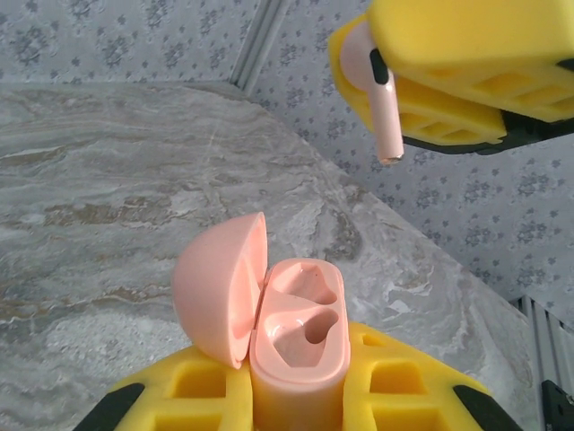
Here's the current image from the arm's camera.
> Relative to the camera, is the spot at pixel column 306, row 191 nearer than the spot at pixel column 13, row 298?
no
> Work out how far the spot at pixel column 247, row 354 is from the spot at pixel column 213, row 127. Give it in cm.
approx. 53.3 cm
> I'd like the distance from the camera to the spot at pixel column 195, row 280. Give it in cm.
approx. 6.6 cm
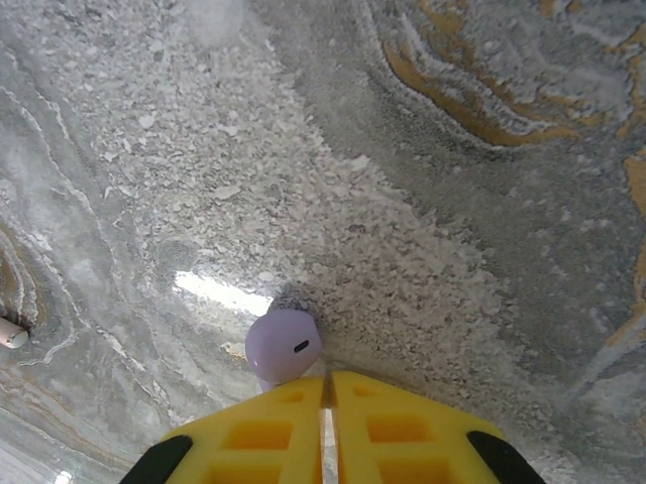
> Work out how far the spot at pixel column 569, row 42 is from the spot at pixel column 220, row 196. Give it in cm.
approx. 6.9 cm
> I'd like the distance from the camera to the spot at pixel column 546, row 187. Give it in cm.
approx. 6.9 cm
